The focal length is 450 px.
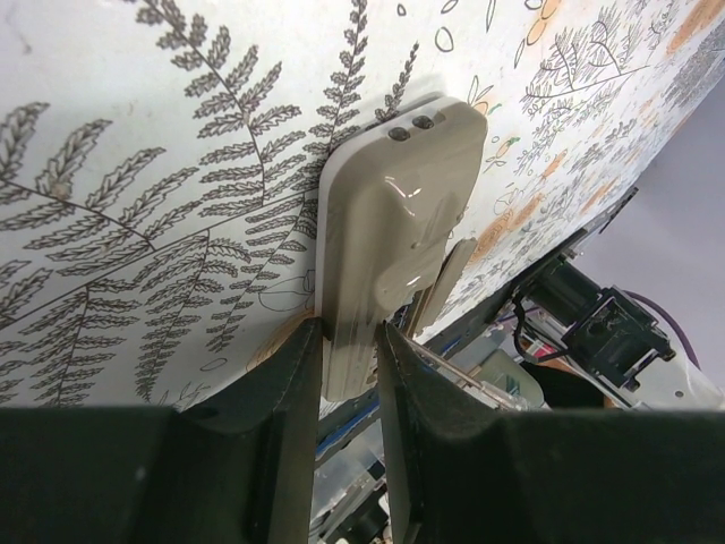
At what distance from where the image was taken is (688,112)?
517mm

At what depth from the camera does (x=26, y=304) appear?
0.07 meters

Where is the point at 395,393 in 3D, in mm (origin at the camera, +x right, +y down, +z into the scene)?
(8, 23, 87)

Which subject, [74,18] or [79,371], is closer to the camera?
[74,18]

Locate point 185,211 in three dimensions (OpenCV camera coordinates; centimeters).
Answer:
(-3.1, -1.2, 8.3)

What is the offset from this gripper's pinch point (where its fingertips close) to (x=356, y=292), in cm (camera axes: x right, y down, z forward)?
(0.2, -1.3, -2.7)

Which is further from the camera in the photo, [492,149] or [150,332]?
[492,149]

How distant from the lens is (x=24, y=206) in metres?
0.06

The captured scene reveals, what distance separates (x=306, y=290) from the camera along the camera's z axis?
0.14m

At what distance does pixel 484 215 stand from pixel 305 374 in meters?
0.15

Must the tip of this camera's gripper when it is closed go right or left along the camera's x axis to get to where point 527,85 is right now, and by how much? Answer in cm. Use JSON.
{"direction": "right", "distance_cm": 6.1}

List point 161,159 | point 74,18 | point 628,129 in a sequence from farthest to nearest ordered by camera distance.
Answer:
point 628,129, point 161,159, point 74,18

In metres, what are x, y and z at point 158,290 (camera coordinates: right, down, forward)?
(-0.041, 0.003, 0.092)

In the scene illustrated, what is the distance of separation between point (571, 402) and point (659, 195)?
34.8 centimetres

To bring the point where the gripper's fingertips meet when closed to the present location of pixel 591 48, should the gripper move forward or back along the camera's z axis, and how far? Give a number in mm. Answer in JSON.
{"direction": "forward", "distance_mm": 20}

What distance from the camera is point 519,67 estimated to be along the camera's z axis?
0.452 ft

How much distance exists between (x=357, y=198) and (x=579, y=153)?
230mm

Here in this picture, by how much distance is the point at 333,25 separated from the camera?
7.7cm

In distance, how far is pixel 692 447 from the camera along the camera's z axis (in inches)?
1.26

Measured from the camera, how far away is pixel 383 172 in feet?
0.31

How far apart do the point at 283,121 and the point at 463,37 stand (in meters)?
0.05

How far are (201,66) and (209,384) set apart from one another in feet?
0.32

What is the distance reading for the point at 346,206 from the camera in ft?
0.32

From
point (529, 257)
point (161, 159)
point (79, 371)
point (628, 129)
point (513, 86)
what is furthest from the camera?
point (529, 257)

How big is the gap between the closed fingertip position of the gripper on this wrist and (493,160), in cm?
9.0

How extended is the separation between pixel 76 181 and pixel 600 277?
855mm

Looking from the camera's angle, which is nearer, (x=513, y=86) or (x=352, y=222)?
(x=352, y=222)
